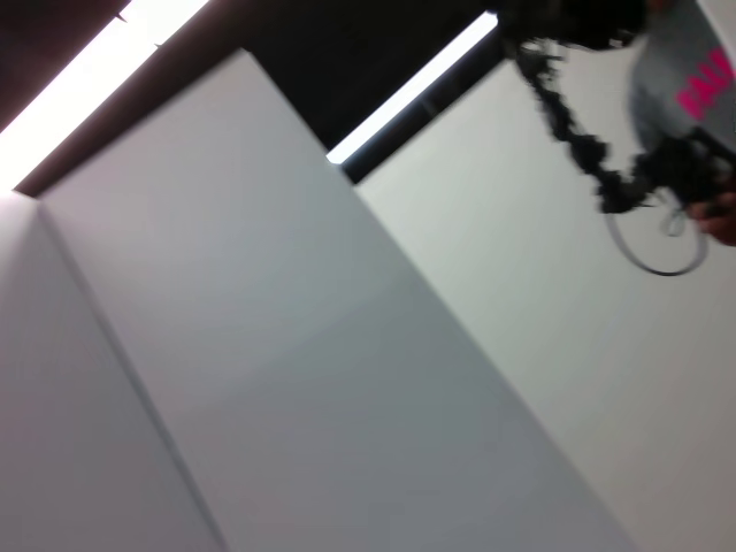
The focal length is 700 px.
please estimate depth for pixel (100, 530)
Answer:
2.3ft
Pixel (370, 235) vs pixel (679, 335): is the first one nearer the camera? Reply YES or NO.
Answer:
YES
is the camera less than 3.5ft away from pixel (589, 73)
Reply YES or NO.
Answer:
NO
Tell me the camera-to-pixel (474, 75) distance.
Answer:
9.1ft
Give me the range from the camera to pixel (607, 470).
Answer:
6.0ft
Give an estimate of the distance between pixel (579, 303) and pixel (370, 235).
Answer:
4.2ft
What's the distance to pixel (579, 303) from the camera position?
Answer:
6.5ft
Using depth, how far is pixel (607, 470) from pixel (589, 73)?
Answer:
4.1ft
